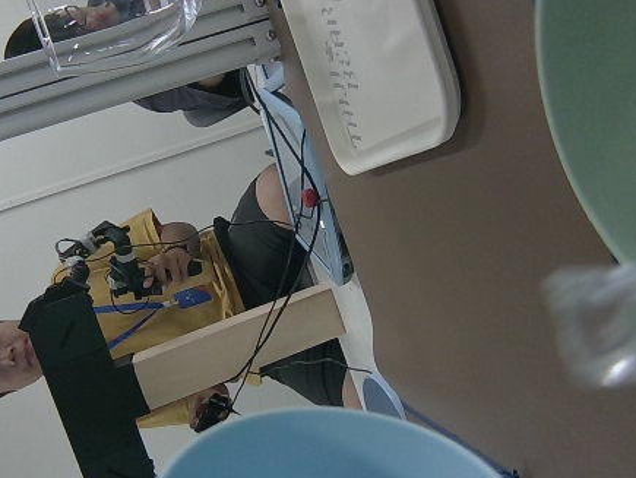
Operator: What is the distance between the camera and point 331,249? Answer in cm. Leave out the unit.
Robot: 106.8
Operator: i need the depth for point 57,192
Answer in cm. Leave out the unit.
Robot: 243.8
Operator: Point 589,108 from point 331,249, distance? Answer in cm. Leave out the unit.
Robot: 87.2
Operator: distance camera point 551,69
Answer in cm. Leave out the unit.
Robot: 19.5
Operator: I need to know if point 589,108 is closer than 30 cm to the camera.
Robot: yes
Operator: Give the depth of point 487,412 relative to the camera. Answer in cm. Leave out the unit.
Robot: 48.7
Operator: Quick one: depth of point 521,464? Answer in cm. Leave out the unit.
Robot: 46.4
